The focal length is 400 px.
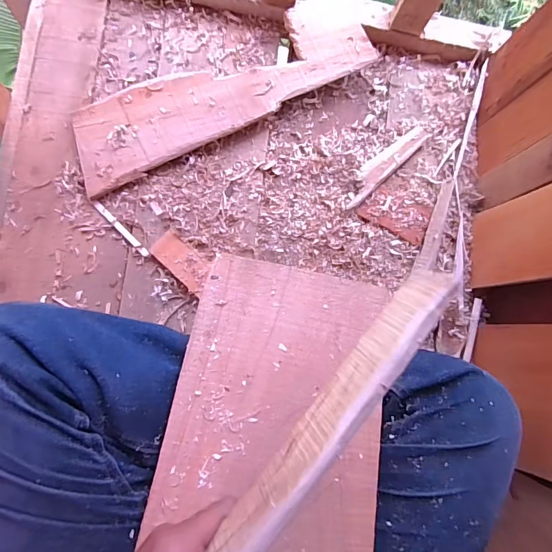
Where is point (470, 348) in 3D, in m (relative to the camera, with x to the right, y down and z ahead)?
(0.281, 0.105, 0.577)

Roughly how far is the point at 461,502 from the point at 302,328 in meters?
0.220

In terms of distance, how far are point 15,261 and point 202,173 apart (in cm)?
28.6

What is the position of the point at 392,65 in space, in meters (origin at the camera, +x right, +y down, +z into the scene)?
(0.189, -0.342, 0.650)

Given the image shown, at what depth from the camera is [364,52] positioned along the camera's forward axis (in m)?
0.604

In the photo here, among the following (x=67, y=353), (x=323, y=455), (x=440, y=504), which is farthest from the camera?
(x=440, y=504)

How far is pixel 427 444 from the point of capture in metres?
0.383

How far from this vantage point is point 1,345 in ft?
1.008

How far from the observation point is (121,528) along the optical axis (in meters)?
0.345

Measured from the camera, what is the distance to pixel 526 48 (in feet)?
1.806

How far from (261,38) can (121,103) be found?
0.790 feet

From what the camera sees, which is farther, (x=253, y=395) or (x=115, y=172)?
(x=115, y=172)

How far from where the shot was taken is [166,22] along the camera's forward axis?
61.4cm

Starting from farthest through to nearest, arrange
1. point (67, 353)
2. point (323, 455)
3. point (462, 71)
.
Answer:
point (462, 71) > point (67, 353) > point (323, 455)

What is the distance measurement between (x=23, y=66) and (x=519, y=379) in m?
0.799

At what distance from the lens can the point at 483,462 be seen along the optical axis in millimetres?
378

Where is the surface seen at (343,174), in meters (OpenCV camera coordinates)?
(0.105, -0.156, 0.617)

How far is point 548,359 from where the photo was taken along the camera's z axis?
455mm

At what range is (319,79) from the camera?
59.5cm

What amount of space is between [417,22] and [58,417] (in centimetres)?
68.6

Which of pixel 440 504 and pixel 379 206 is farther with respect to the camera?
pixel 379 206

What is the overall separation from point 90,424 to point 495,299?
0.544 m

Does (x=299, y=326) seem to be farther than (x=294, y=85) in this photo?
No
